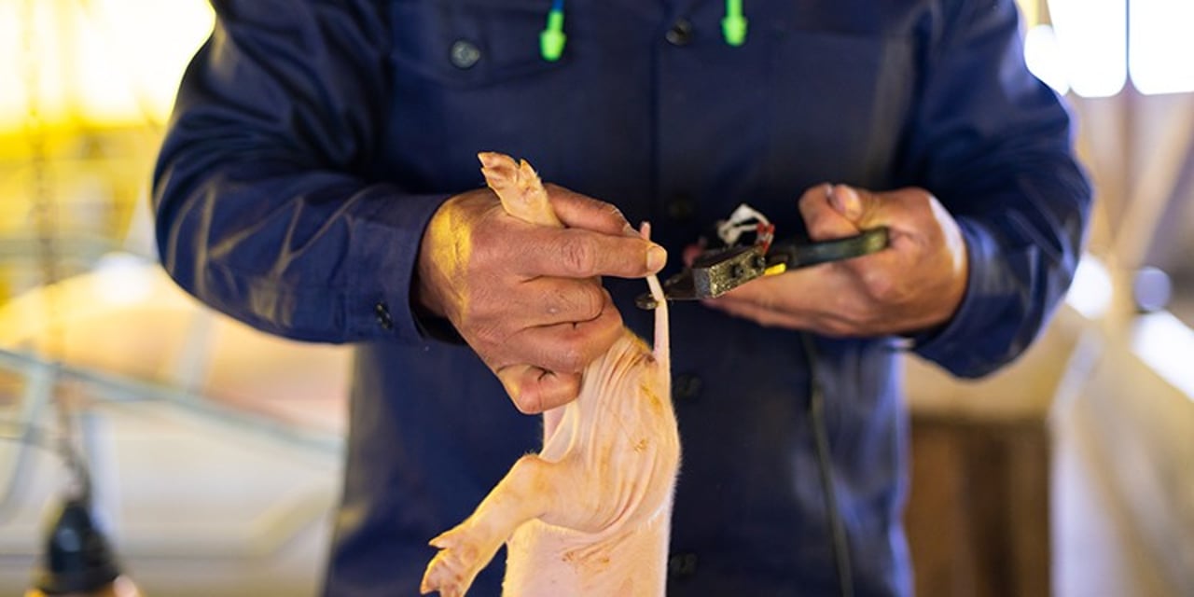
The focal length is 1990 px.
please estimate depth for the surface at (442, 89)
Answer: It's roughly 1.25 metres from the lens.
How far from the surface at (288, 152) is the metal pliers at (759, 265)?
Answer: Best guess: 0.34 metres.
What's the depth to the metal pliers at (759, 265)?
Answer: Looks like 1.05 metres.
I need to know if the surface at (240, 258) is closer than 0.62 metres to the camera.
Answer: no
